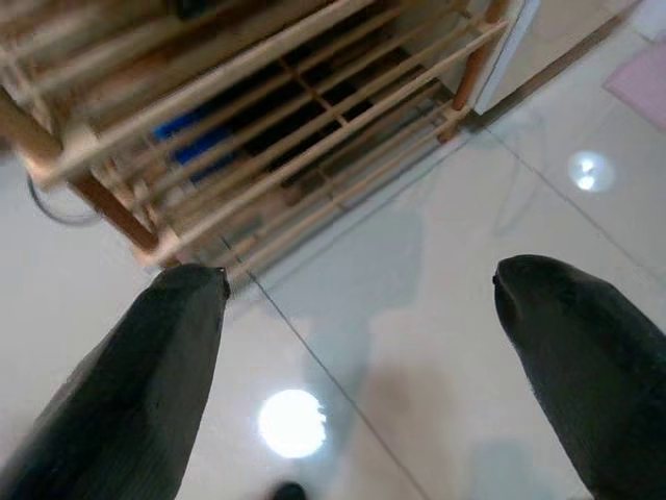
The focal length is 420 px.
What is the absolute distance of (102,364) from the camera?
0.199ft

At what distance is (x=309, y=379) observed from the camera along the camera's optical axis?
69.0cm

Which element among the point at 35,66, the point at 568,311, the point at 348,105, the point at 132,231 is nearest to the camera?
the point at 568,311

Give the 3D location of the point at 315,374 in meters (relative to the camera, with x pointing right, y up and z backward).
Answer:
(-0.026, -0.216, -0.692)

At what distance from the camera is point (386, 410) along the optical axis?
2.208 feet

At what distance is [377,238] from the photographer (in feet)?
2.533

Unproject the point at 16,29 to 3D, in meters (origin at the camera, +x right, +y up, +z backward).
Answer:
(-0.268, 0.183, -0.353)

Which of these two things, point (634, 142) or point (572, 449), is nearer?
point (572, 449)

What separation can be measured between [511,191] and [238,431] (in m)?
0.659

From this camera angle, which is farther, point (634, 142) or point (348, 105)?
point (634, 142)

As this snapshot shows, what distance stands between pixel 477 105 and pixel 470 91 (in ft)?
0.183

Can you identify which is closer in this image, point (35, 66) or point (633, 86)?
point (35, 66)

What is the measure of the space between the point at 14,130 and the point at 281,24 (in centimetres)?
22.1

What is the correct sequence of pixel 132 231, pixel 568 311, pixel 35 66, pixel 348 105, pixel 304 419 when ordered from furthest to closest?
1. pixel 304 419
2. pixel 348 105
3. pixel 132 231
4. pixel 35 66
5. pixel 568 311

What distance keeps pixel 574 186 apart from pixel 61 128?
851 millimetres

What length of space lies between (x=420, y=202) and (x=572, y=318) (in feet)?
2.438

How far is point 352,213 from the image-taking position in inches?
30.92

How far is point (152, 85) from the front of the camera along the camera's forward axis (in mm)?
327

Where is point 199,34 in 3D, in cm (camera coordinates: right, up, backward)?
(-11.0, 17.5, -34.4)

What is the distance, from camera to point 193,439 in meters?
0.078

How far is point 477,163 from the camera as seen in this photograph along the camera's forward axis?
32.46 inches

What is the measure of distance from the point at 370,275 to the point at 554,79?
593 mm

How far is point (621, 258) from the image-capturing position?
0.767m
